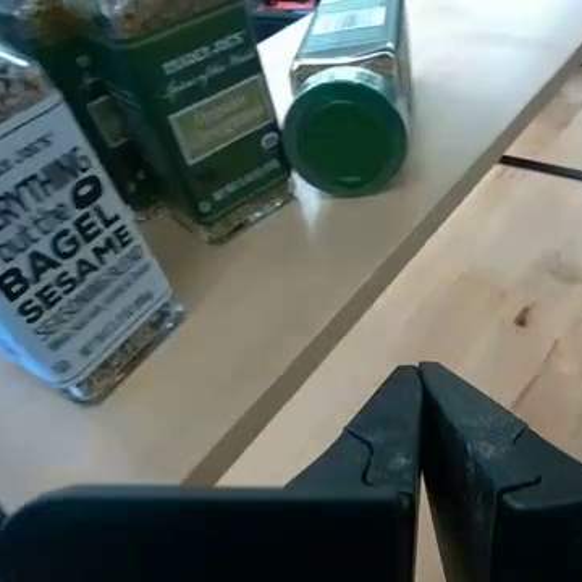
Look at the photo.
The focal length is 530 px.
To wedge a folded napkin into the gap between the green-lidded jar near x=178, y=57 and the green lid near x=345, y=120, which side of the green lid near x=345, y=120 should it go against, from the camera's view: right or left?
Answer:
Left.
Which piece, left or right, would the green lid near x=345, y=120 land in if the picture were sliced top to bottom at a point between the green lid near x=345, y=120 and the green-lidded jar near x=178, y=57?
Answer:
Right.
